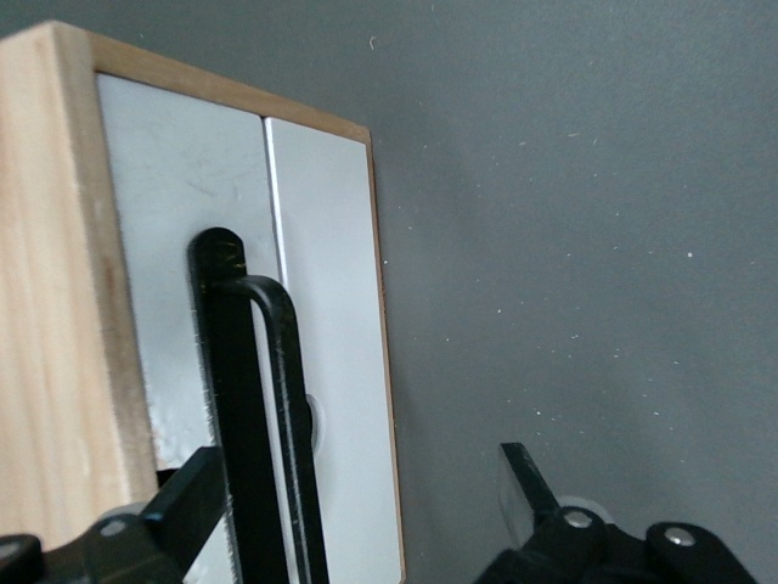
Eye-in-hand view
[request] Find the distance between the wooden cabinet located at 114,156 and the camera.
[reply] Somewhere near 6.2 inches.
